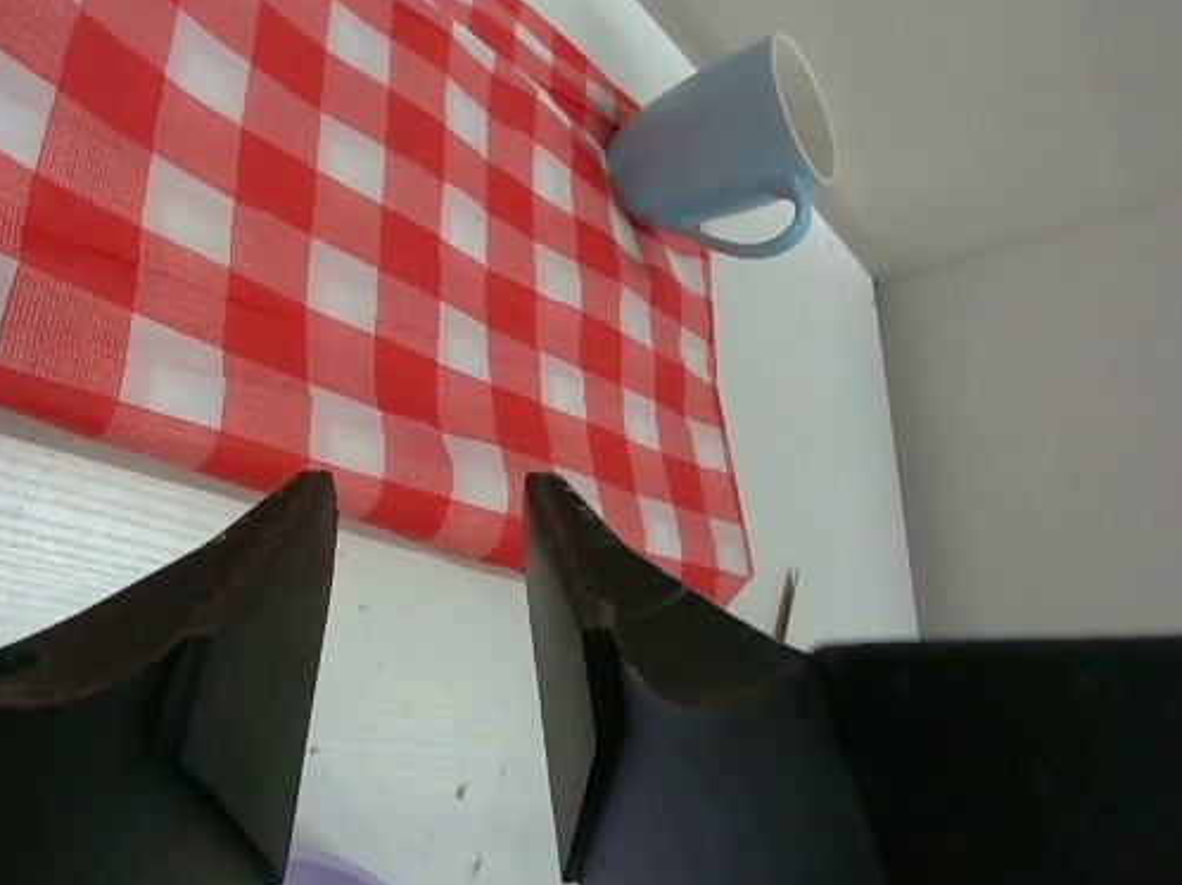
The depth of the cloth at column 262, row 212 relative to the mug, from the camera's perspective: closer.
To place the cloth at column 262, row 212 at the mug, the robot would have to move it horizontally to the right in the image.
